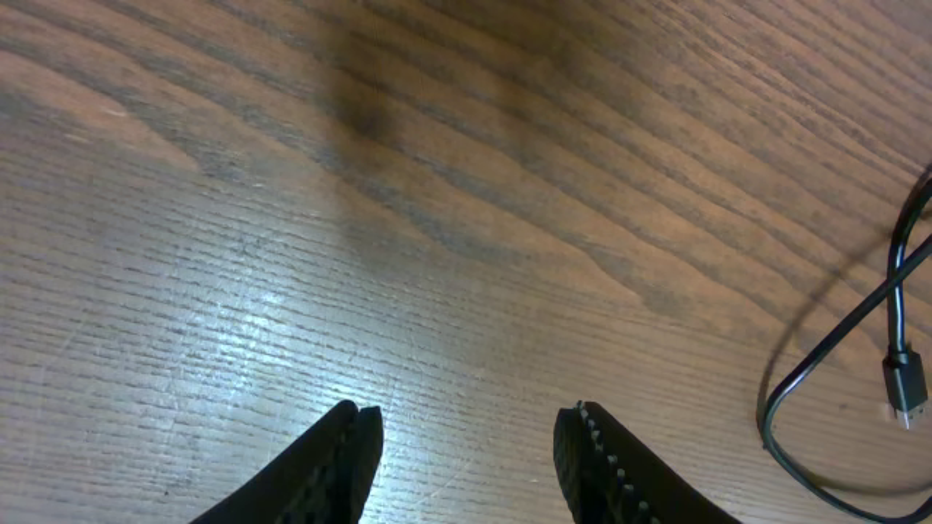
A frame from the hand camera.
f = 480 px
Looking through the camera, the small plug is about 22.3 cm away.
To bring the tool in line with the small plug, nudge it right.
